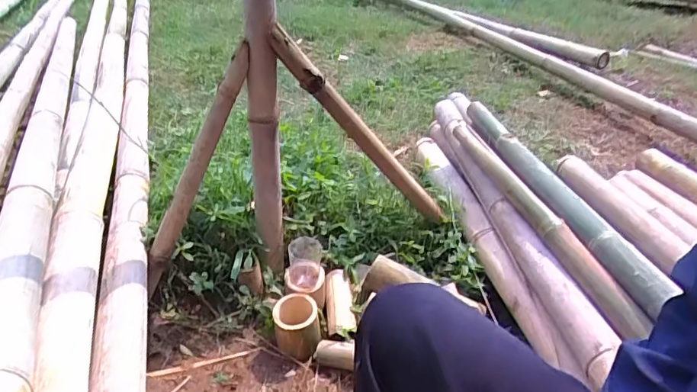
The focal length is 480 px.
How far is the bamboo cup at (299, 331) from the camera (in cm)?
90.5
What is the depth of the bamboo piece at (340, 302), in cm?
97.3
